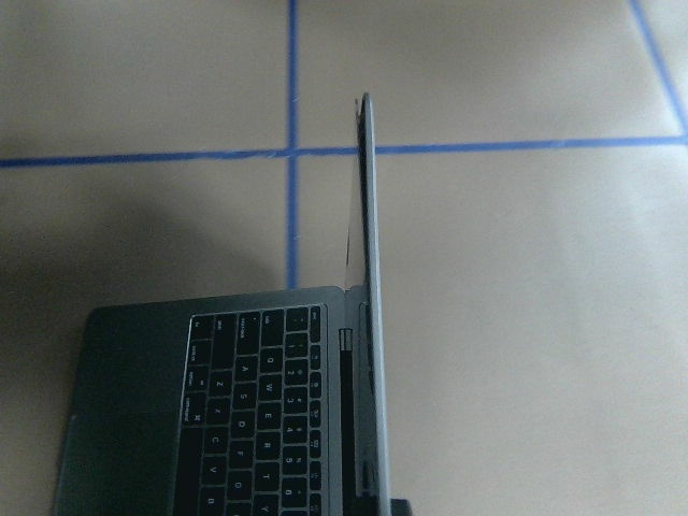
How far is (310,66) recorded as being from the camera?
52.0 centimetres

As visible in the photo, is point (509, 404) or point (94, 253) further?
point (94, 253)

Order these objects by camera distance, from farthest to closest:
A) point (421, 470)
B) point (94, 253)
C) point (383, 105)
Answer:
point (383, 105) > point (94, 253) > point (421, 470)

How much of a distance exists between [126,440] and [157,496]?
0.05 m

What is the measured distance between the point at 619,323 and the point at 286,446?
0.937ft

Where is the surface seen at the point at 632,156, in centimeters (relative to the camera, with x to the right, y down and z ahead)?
(27.7, -10.1, 48.1)

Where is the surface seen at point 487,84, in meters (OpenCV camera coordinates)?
(0.148, -0.183, 0.518)

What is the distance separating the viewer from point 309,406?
0.34m

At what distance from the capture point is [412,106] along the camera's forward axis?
503 millimetres

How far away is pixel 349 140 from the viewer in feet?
1.58

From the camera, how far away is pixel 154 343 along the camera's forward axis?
378 millimetres

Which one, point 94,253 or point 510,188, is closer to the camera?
point 94,253

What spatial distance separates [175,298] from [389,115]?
0.27m

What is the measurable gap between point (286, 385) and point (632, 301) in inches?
11.63

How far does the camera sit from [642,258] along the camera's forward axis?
43.5 centimetres

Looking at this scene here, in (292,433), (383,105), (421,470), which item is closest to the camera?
(292,433)

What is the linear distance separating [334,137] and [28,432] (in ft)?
1.16

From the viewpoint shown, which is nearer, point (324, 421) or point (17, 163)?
point (324, 421)

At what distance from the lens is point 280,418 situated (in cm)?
34.1

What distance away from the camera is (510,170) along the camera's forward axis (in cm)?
47.3

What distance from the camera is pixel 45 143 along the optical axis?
480mm

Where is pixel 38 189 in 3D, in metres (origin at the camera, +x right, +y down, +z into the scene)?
(-0.281, -0.065, 0.457)

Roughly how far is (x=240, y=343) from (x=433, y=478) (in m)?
0.17
